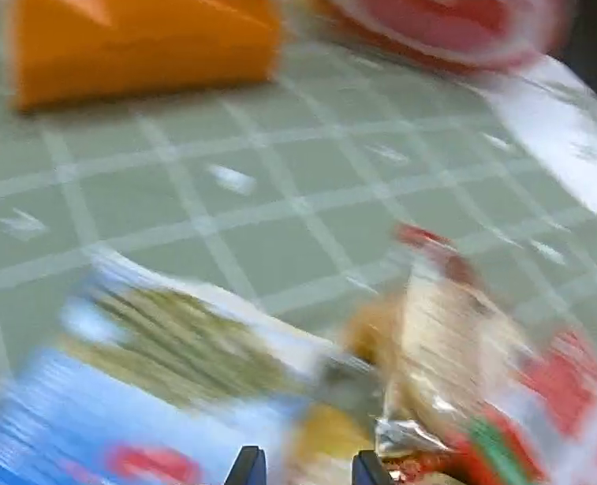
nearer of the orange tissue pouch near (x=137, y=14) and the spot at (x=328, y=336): The spot at (x=328, y=336).
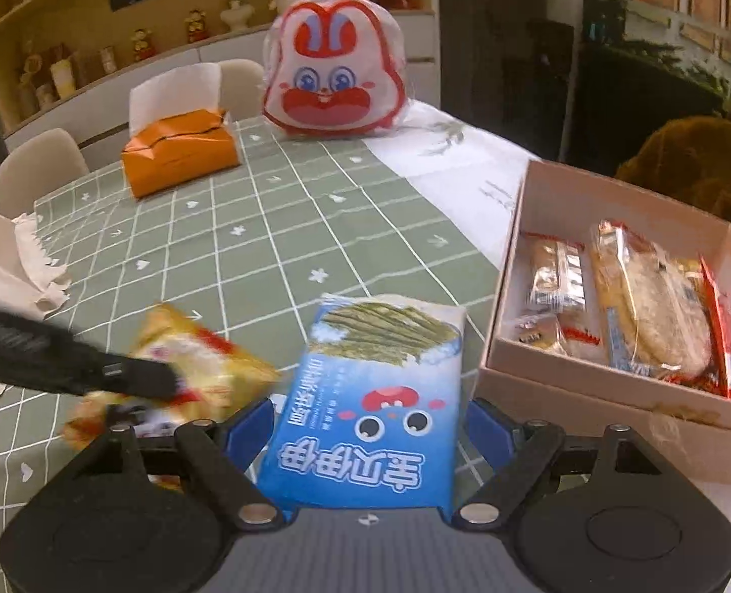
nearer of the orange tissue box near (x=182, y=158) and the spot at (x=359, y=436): The spot at (x=359, y=436).
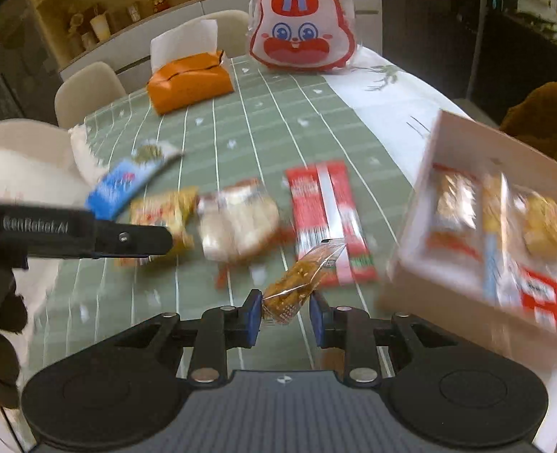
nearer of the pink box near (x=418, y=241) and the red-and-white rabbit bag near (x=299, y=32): The pink box.
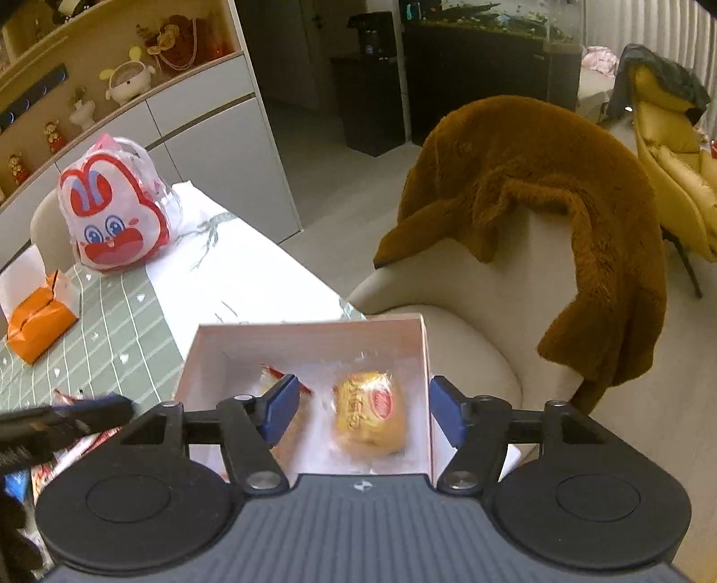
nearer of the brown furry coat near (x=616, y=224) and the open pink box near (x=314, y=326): The open pink box.
